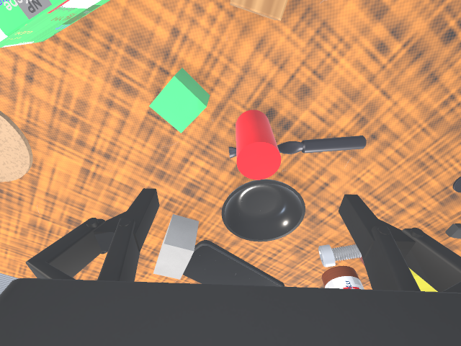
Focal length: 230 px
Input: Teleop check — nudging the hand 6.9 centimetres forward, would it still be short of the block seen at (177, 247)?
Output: No.
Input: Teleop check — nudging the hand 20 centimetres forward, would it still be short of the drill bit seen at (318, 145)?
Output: No.
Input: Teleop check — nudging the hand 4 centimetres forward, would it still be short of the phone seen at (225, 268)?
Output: Yes.
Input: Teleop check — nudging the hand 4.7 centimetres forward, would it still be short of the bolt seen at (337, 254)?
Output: Yes.
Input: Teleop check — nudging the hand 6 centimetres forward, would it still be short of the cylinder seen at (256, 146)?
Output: No.
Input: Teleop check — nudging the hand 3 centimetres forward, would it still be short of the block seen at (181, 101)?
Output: Yes.
